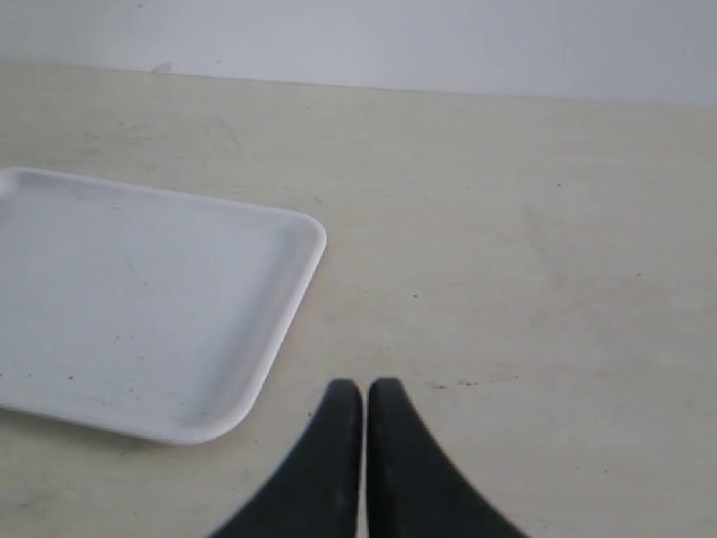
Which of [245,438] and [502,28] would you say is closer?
[245,438]

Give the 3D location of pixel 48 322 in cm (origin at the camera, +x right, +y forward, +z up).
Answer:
(-17.3, 37.2, -3.0)

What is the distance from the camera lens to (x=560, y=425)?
12.87 inches

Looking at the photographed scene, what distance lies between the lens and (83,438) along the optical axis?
1.028 feet

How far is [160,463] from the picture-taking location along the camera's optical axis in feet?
0.996

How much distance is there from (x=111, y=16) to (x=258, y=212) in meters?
0.317

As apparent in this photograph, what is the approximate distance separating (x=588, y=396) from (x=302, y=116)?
373 mm

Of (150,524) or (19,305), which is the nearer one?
(150,524)

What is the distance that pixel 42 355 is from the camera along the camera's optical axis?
353mm

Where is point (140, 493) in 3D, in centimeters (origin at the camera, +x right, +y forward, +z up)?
(-9.5, 29.1, -9.8)

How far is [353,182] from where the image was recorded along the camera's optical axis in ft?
1.668

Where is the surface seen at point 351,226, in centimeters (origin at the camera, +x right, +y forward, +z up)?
(-0.5, 45.9, 3.0)

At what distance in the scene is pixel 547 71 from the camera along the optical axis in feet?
2.054

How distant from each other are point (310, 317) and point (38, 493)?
6.28 inches

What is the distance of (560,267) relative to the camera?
16.90 inches

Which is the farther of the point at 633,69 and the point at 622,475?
the point at 633,69

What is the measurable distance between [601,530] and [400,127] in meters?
0.396

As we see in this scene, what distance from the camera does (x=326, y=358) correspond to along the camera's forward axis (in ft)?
1.174

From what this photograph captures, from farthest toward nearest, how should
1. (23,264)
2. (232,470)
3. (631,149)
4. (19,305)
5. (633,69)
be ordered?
(633,69), (631,149), (23,264), (19,305), (232,470)

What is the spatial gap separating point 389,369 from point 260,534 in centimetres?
28.4

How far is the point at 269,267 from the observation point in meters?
0.417

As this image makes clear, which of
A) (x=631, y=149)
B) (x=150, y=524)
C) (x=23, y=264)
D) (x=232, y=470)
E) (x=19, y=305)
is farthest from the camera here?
(x=631, y=149)

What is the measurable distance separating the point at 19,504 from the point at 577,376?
0.902ft
